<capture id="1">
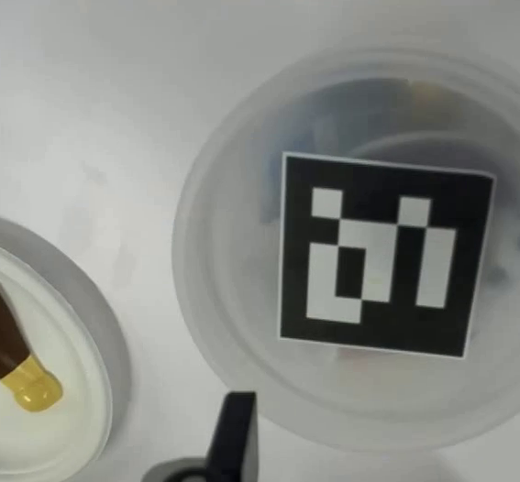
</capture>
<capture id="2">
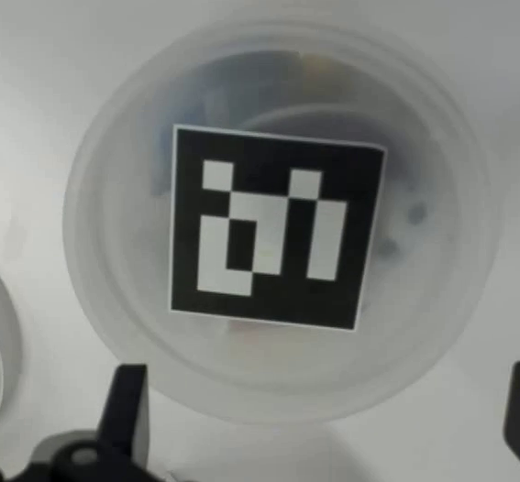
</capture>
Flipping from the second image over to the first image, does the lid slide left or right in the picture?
right
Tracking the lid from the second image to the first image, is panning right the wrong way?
no
